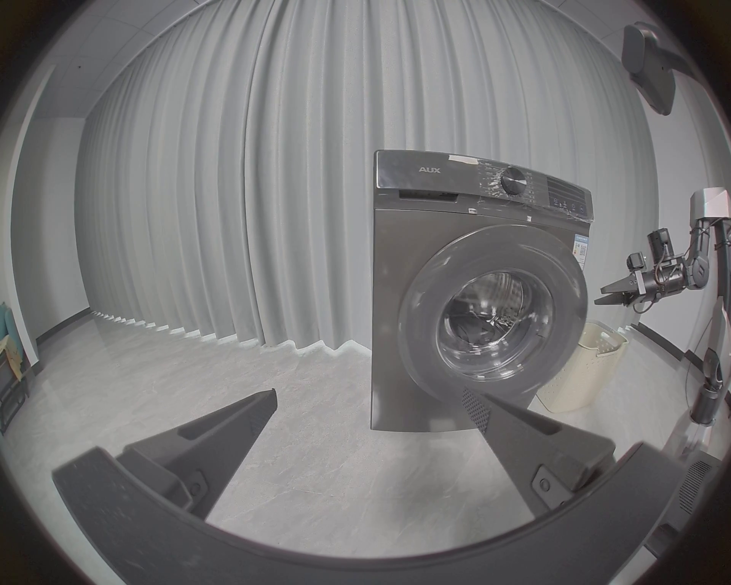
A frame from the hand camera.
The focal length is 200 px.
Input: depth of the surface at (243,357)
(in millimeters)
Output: 992
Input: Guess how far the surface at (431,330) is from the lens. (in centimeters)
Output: 42.2
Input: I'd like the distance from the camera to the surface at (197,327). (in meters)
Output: 1.157
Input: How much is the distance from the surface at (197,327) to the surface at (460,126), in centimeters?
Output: 198.3
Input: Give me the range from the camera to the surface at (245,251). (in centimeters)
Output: 89.6
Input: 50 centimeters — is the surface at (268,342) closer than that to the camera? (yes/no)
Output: no
